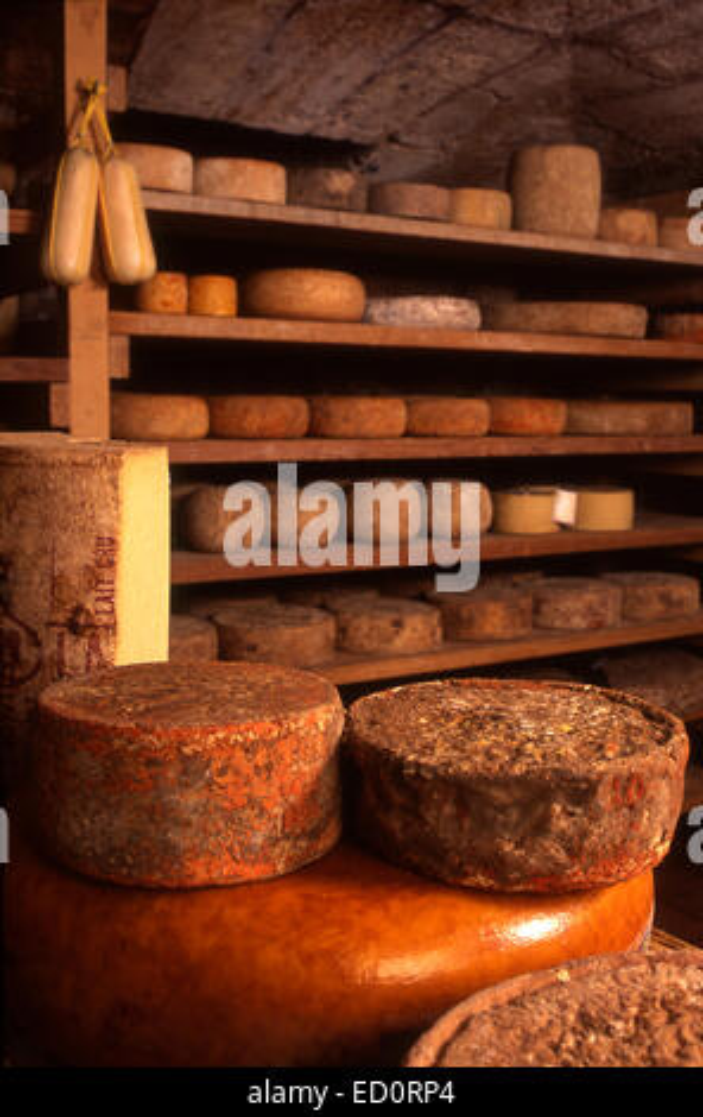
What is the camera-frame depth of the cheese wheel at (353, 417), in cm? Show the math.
Edge pixels: (310, 417), (407, 417)
True size across the line of sight ≈ 29.2 cm
Size in pixels = 407 - 310 = 97 px
Focal length ≈ 1030 px
Distance from the camera = focal length · true size / size in pixels = 1030 · 29.2 / 97 = 310.1 cm
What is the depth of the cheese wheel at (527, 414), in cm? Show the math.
Edge pixels: (490, 416), (567, 416)
True size across the line of sight ≈ 25.4 cm
Size in pixels = 567 - 490 = 77 px
Distance from the camera = focal length · true size / size in pixels = 1030 · 25.4 / 77 = 339.8 cm
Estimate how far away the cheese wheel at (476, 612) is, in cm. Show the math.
Edge pixels: (440, 616), (532, 608)
True size across the line of sight ≈ 30.2 cm
Size in pixels = √((532 - 440)² + (616 - 608)²) = 92 px
Distance from the camera = focal length · true size / size in pixels = 1030 · 30.2 / 92 = 338.1 cm
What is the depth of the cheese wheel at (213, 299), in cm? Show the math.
Edge pixels: (188, 296), (238, 296)
True size across the line of sight ≈ 13.7 cm
Size in pixels = 238 - 188 = 50 px
Distance from the camera = focal length · true size / size in pixels = 1030 · 13.7 / 50 = 282.2 cm
